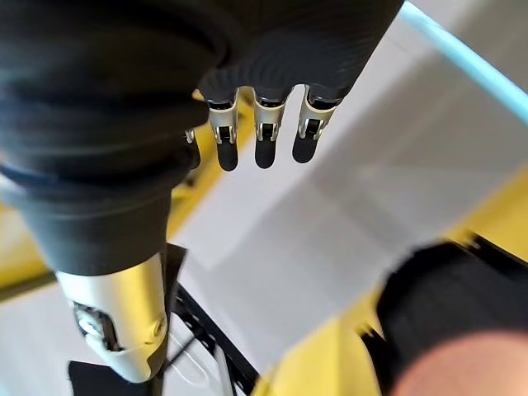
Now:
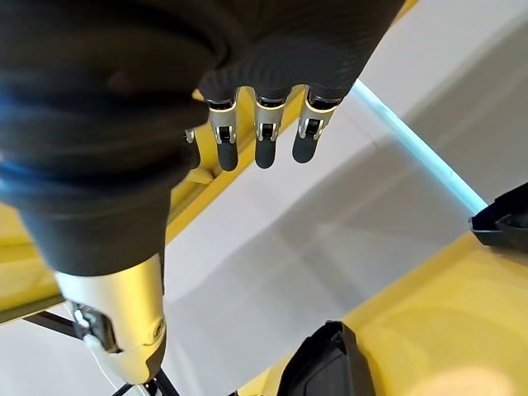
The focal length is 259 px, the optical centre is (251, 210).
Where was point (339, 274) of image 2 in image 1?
[387, 219]
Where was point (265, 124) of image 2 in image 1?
on the gripper
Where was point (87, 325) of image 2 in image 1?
on the gripper
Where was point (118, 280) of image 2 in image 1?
on the gripper
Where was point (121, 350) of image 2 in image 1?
on the gripper
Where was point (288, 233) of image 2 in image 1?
[324, 182]
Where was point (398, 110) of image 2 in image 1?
[443, 21]
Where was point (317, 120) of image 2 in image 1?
on the gripper
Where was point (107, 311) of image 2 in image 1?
on the gripper
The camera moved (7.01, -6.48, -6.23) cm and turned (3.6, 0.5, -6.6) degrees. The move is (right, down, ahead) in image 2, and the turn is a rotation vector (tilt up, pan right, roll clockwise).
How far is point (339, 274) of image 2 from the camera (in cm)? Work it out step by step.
Same point in image 1: (387, 219)
Lens distortion: small
With the camera's turn undone = (387, 219) rotated by (-3.6, -0.5, 6.6) degrees = (382, 251)
Parallax in x = 382 - 339 = 43 px
Pixels from centre = 382 - 251 = 131 px
Depth = (focal length * move right - pixels from centre * move ahead) / parallax = (259 * 7.01 - 131 * (-6.23)) / 43 = (1815.59 - (-816.13)) / 43 = 2631.72 / 43 = 61.2 cm
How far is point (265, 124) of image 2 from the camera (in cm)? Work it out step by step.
Same point in image 1: it moves with the camera, so can't triangulate
Depth: about 15.9 cm
